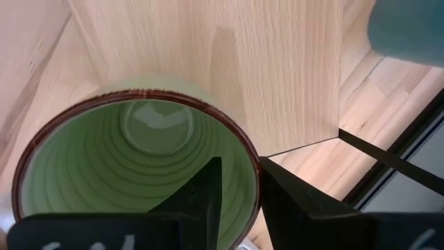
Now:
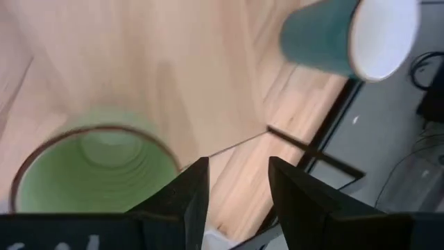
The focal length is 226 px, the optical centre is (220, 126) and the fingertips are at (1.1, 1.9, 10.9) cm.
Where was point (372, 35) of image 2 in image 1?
out of view
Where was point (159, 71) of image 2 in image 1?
[217, 40]
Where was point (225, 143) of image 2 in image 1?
[282, 145]
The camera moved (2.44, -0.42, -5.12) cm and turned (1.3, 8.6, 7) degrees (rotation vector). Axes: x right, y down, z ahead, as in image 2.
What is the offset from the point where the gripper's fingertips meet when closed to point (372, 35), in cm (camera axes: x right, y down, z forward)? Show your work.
Same point in image 1: out of view, so can't triangulate
Estimated depth: about 22.2 cm
Right of the camera: about 15.2 cm
Down from the camera: about -9.0 cm
Offset = (right, down, depth) - fingertips = (15.2, -9.0, 22.2) - (1.1, 1.9, 10.9) = (14.1, -10.9, 11.3) cm
Between the fingers? no
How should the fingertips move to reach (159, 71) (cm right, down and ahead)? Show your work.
Same point in image 1: (217, 40)
Lens distortion: small
Corrected for the turn = (217, 40) rotated by (-1.3, -8.6, -7) degrees = (173, 48)
Disparity in y = 48 - 71 = -23 px
Pixels from centre = 48 - 126 = -78 px
Depth = (focal length * move down - pixels from centre * move ahead) / disparity = (226 * (-0.42) - (-78) * (-5.12)) / (-23) = (-94.92 - 399.36) / (-23) = -494.28 / (-23) = 21.5 cm
Right of the camera = (x - centre x) * depth / focal length = (159 - 220) * 21.5 / 226 = -5.8 cm
Down from the camera = (y - centre y) * depth / focal length = (71 - 126) * 21.5 / 226 = -5.2 cm
Offset = (right, down, depth) - fingertips = (-5.8, -5.2, 21.5) - (1.1, 1.9, 10.9) = (-6.9, -7.1, 10.6) cm
Between the fingers? no
